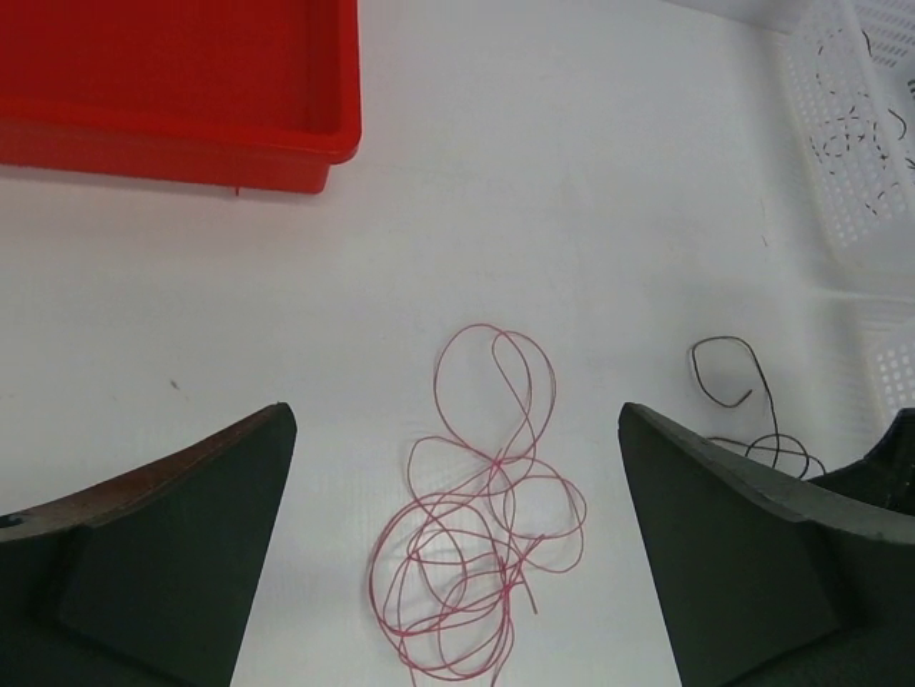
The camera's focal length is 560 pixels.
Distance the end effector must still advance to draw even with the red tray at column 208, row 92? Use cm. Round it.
33
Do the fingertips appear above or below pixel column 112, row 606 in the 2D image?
above
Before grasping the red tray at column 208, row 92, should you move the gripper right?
no
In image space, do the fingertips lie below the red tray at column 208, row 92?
yes
